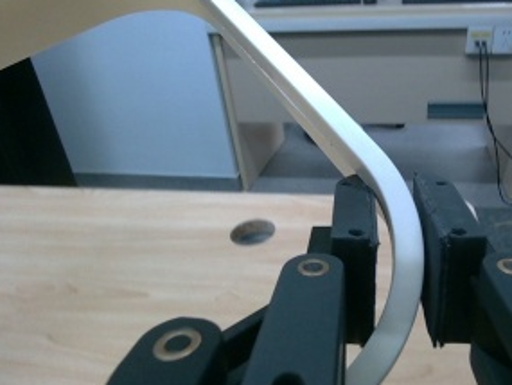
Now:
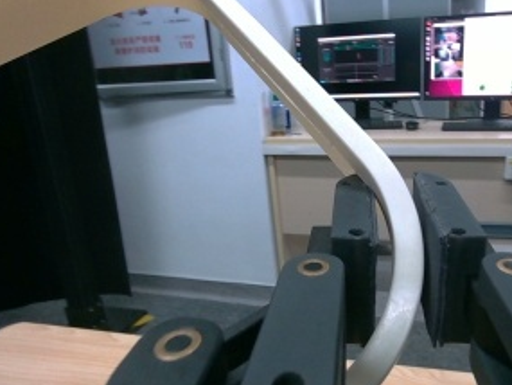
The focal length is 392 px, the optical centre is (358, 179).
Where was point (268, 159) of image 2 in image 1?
[214, 39]
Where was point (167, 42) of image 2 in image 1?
out of view
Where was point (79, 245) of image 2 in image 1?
[9, 138]
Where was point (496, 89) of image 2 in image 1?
out of view
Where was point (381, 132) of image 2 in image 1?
[337, 6]
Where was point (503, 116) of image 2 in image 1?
out of view
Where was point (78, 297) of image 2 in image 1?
hidden
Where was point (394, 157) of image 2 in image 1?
[350, 32]
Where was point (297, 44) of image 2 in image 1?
out of view
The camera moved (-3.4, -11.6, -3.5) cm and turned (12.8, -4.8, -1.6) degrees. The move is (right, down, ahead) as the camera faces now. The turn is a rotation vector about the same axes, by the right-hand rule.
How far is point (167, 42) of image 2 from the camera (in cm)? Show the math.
In image 1: out of view, so can't triangulate
Estimated depth: about 149.7 cm
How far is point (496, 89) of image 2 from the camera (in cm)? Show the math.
In image 1: out of view, so can't triangulate
Estimated depth: about 164.7 cm
